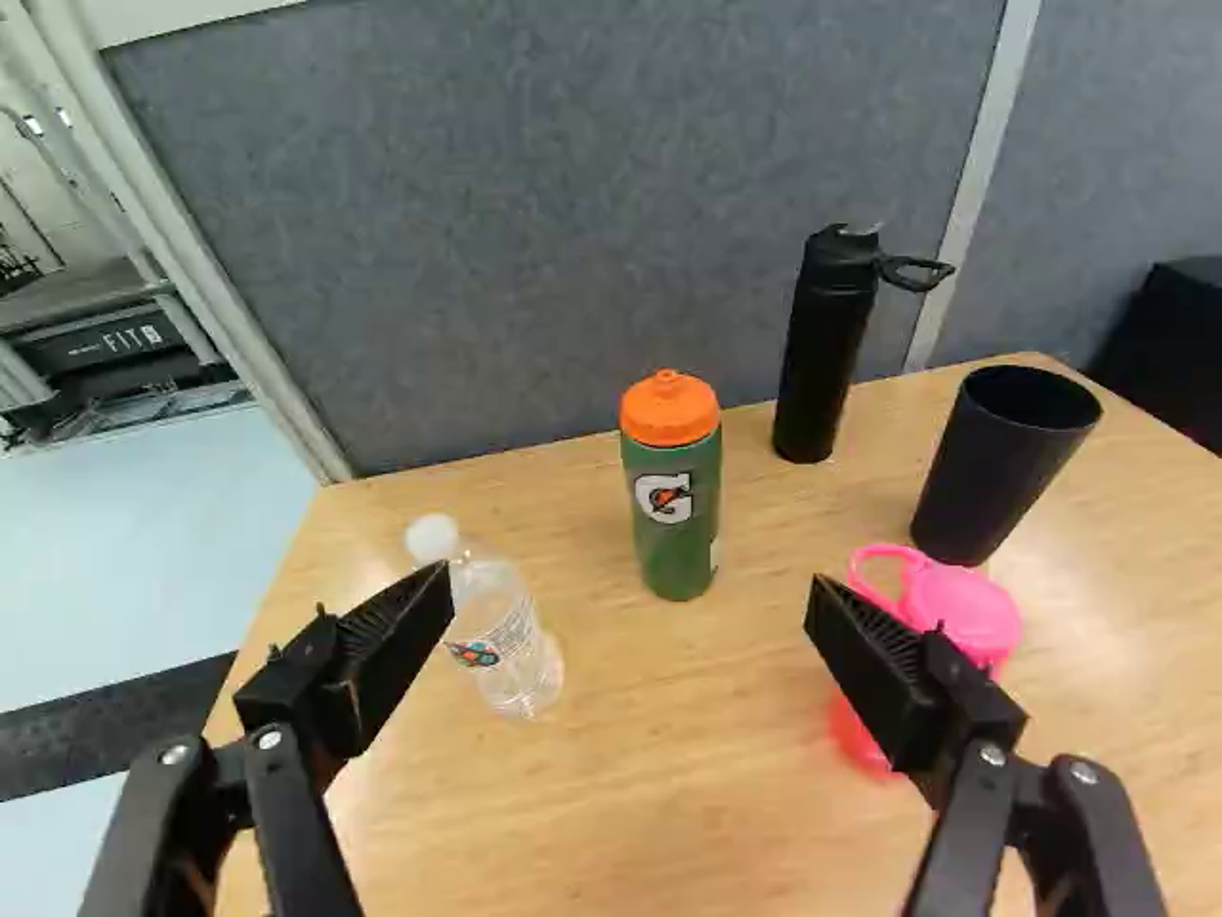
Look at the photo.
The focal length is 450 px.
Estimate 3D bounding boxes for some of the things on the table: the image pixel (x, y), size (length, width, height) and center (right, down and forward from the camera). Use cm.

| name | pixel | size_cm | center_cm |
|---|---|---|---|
| green bottle | [671, 446] | [6.7, 4.5, 21.0] | [5.1, 4.1, 36.2] |

